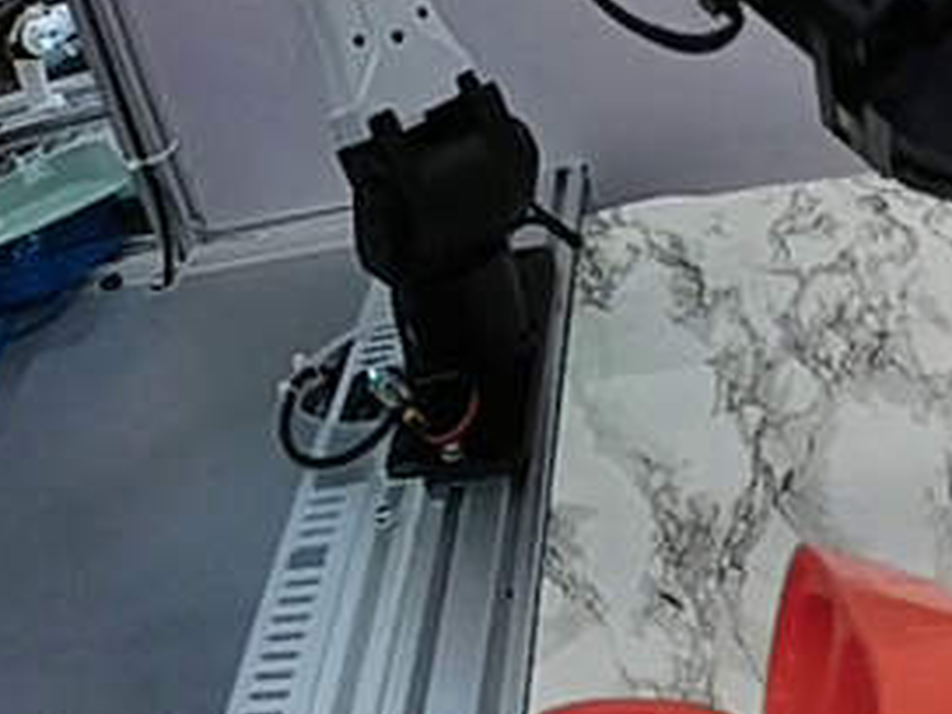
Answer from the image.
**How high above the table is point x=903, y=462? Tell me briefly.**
Point x=903, y=462 is 0.0 cm above the table.

